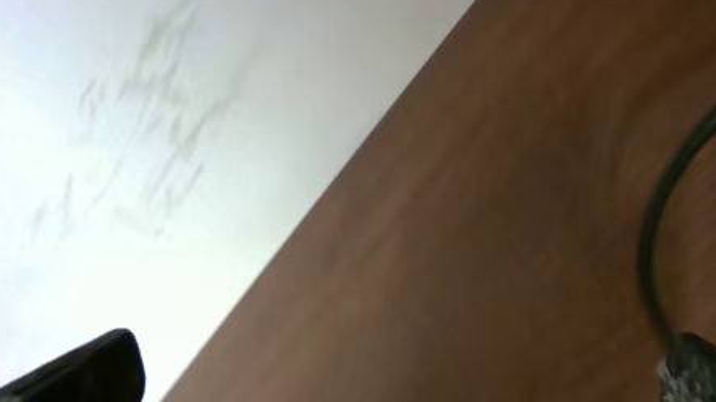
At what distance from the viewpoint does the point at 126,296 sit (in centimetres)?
54.7

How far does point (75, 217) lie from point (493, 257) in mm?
354

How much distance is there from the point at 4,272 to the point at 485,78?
0.44 metres

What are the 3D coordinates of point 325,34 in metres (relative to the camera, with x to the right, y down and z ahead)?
(-0.024, -0.128, 0.400)

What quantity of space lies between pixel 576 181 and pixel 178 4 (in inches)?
11.14

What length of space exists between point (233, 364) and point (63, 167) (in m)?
0.25

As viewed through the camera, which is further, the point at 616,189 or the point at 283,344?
the point at 283,344

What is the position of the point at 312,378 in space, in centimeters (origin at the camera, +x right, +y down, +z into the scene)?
(-3.5, 14.3, 43.5)

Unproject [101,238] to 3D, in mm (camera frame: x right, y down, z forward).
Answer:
(-226, 32, 487)

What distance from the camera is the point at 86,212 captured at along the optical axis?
46.4 cm

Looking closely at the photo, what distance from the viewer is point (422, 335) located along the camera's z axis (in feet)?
1.14

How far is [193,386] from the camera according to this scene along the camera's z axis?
621 millimetres

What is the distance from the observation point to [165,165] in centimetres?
45.0

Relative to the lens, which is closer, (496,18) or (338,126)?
(496,18)

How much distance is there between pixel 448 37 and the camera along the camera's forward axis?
0.41m

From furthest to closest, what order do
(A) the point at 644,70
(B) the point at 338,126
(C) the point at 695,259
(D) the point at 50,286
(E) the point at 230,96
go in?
(D) the point at 50,286
(B) the point at 338,126
(E) the point at 230,96
(A) the point at 644,70
(C) the point at 695,259

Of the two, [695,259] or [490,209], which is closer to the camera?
[695,259]

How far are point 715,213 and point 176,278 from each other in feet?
1.57

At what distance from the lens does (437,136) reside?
1.279 ft

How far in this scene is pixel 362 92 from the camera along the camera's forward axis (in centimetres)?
44.5

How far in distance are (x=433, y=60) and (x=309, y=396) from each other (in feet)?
0.95

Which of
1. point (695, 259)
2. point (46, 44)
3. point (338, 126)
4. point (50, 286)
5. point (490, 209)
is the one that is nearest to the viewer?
point (695, 259)

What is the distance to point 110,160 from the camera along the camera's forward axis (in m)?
0.43
